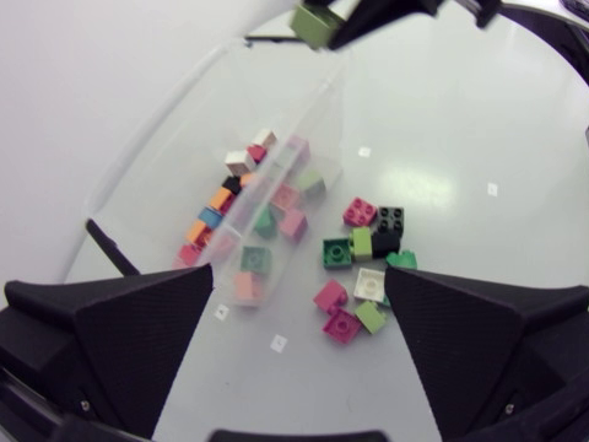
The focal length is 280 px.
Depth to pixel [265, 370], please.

around 11.5 in

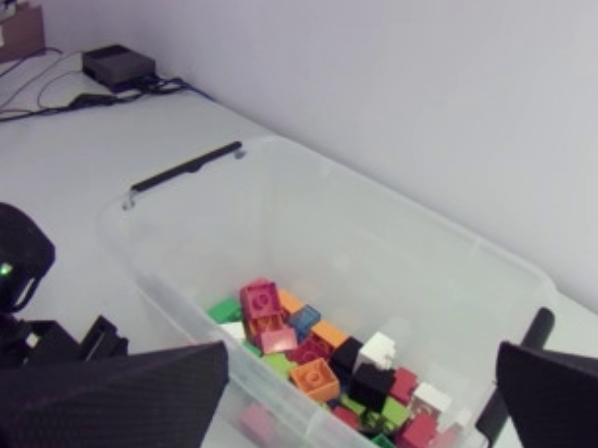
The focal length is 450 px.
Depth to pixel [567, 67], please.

around 16.7 in

